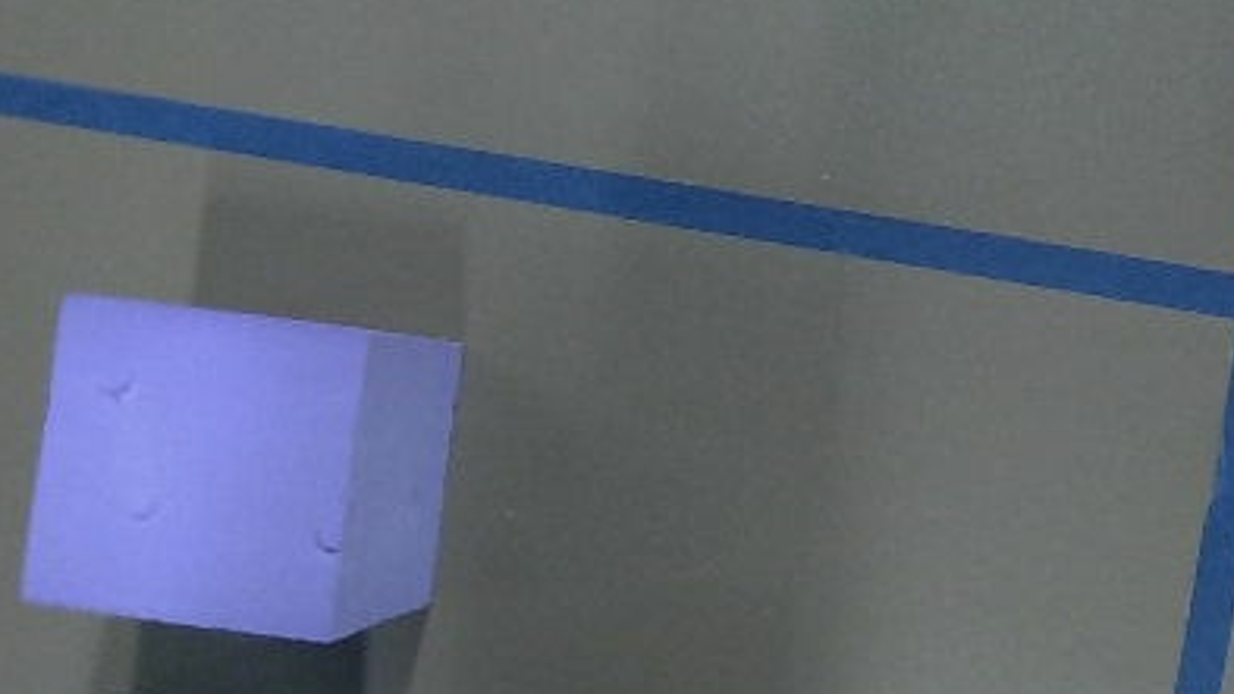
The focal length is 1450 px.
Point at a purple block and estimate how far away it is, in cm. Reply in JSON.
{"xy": [243, 466], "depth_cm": 27.5}
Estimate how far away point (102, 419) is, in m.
0.277
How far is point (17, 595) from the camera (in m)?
0.339
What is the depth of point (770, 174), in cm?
33.1
